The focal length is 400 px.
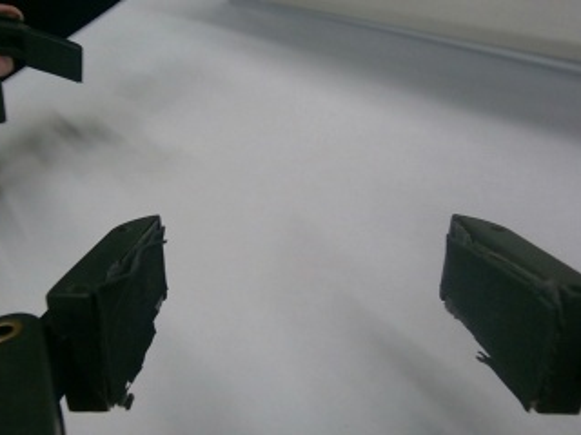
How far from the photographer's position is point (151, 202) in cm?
24.0

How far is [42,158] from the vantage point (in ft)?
1.005

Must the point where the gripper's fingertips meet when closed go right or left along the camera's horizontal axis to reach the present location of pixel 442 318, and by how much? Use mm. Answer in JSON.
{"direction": "right", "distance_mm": 55}

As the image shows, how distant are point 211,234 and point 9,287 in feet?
0.449

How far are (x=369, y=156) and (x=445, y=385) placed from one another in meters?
0.115

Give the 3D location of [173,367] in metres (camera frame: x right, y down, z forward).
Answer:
(-0.053, 0.067, 0.174)

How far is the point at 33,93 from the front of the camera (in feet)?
1.244

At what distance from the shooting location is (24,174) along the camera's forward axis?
0.985 ft

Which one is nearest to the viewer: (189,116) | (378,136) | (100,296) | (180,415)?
(100,296)

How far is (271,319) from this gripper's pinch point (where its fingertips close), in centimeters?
7.3

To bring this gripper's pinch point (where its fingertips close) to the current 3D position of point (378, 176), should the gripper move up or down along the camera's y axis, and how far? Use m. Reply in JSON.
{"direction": "up", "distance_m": 0.027}

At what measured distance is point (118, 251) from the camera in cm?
7.5

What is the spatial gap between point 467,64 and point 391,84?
42mm

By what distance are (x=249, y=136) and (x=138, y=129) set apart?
9.8cm

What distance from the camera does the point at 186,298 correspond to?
19.3cm

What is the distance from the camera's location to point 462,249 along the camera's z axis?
8.7 centimetres

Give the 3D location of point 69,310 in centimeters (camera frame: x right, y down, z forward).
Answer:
(-3.5, 1.5, 6.1)

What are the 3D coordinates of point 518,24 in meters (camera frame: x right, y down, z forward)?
(0.119, -0.101, 0.211)

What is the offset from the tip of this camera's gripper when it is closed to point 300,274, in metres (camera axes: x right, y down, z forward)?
(0.002, 0.020, 0.070)

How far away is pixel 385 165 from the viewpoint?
20.4cm

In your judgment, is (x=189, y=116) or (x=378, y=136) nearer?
(x=378, y=136)

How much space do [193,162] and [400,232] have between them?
13.9 centimetres

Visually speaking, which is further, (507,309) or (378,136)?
(378,136)

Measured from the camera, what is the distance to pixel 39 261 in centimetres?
23.9

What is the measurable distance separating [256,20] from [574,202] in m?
0.272

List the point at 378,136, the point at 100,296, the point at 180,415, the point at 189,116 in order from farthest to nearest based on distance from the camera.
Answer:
the point at 189,116 → the point at 378,136 → the point at 180,415 → the point at 100,296

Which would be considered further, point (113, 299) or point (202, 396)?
point (202, 396)
